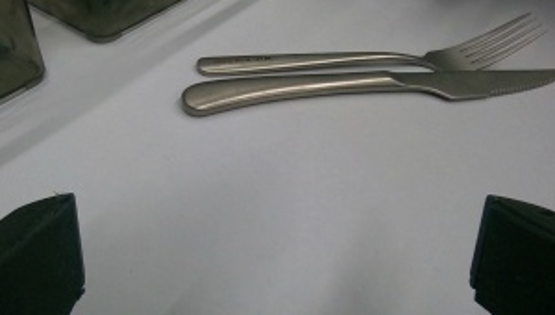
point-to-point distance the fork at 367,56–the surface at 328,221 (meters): 0.115
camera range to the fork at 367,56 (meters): 0.232
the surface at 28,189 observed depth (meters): 0.141
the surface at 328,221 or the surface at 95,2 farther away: surface at 95,2
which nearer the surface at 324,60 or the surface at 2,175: surface at 2,175
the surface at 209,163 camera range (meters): 0.165
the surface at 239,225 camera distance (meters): 0.147
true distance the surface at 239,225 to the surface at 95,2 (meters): 0.134
